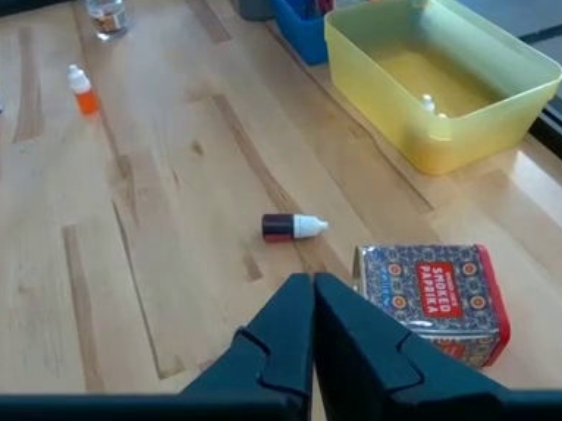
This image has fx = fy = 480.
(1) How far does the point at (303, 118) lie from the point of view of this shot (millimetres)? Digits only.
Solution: 457
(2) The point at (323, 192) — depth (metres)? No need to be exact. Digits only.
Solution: 0.39
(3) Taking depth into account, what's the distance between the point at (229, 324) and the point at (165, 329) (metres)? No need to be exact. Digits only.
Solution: 0.04
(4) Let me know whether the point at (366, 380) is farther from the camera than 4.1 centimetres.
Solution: Yes.
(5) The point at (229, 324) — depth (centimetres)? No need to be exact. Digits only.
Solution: 32
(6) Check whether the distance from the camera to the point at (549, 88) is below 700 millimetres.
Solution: Yes.
